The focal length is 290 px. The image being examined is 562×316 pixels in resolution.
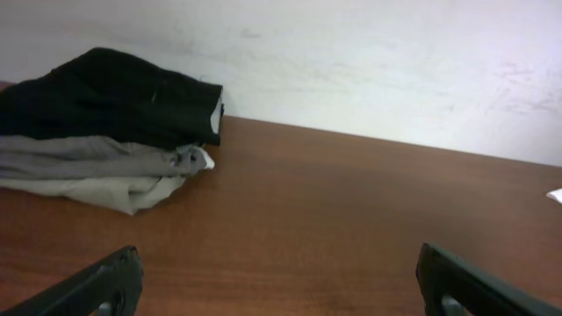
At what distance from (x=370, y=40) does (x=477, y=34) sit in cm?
20.7

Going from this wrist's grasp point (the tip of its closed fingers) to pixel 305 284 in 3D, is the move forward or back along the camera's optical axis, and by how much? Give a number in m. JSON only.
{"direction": "forward", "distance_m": 0.192}

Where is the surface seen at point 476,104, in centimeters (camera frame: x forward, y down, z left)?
(61.5, -11.7, -42.3)

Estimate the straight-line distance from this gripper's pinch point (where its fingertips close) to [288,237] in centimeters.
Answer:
25.2

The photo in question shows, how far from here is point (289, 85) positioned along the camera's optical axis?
0.586m

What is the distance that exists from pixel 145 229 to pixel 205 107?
0.242m

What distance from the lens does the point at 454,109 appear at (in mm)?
620

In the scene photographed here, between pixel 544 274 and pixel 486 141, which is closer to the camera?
pixel 544 274

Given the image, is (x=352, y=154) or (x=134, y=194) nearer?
(x=134, y=194)

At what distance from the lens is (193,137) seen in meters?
0.385

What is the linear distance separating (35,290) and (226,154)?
0.956ft

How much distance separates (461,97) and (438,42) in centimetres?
13.7

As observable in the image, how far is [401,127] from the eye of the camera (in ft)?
2.096

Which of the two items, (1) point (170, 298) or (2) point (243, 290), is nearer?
(1) point (170, 298)

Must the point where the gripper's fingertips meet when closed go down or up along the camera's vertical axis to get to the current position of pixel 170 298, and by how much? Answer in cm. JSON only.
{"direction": "down", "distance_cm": 9.0}

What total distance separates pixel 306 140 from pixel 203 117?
0.218 meters

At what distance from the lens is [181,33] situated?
0.532 m

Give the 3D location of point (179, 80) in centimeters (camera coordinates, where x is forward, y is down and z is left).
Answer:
(52.7, -14.5, 19.0)

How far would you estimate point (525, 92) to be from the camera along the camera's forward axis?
0.603m

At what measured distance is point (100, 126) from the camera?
1.097ft

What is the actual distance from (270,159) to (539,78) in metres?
0.589

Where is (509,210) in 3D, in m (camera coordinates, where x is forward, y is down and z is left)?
(0.484, 0.089, -0.390)

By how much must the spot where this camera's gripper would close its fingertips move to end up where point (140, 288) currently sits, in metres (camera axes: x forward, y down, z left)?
(0.001, 0.010, 0.047)

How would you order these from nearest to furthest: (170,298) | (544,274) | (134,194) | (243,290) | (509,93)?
(170,298) < (243,290) < (134,194) < (544,274) < (509,93)

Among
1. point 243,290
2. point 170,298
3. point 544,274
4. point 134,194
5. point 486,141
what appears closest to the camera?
point 170,298

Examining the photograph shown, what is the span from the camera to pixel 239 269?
0.952ft

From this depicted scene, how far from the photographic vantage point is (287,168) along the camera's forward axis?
470mm
